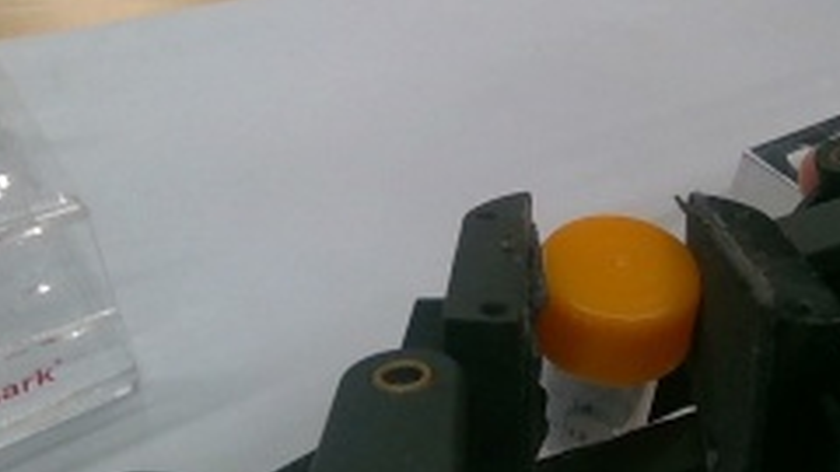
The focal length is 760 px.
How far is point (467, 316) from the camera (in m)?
0.077
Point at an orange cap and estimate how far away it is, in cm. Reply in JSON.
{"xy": [617, 319], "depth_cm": 8.9}
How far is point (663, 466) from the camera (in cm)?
10.0
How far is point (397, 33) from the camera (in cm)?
42.6
